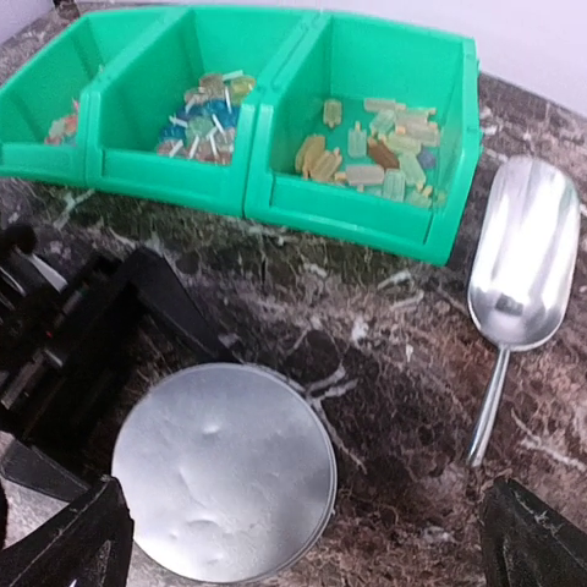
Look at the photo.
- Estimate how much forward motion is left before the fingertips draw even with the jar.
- Estimated 0.035 m.
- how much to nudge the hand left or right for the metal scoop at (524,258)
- 0.123 m right, more or less.
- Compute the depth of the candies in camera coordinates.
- Roughly 0.302 m.
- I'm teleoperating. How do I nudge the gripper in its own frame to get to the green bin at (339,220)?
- It's 0.019 m right, 0.025 m up and 0.165 m forward.
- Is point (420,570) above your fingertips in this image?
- No.
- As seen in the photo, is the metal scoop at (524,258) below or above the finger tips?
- In the photo, the metal scoop at (524,258) is above the finger tips.
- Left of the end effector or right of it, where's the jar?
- The answer is left.
